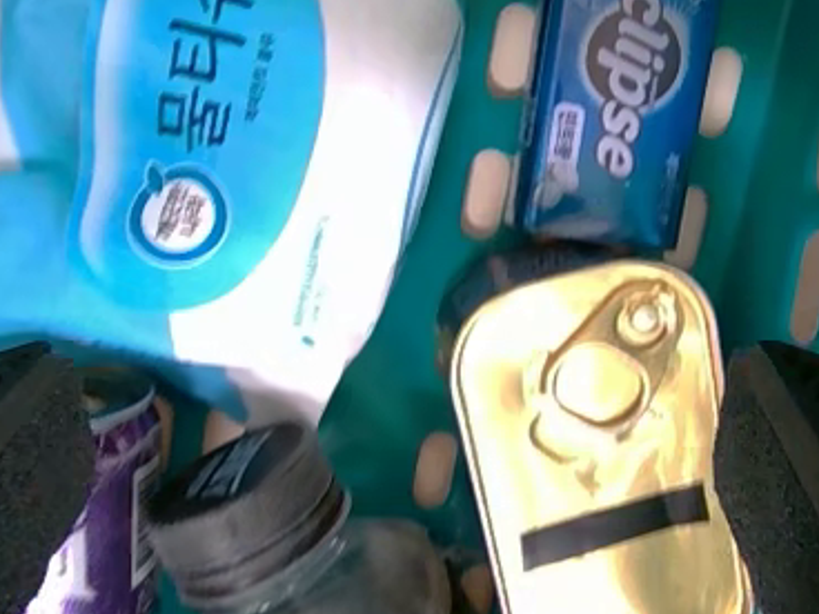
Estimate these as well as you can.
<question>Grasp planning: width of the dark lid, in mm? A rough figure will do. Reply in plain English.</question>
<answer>I'd say 38 mm.</answer>
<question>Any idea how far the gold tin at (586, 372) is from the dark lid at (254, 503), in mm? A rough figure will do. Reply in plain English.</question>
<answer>About 72 mm, straight-line.</answer>
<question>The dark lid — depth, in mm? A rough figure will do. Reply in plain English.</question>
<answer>Somewhere near 172 mm.</answer>
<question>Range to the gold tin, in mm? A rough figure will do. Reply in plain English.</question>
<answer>I'd estimate 180 mm.</answer>
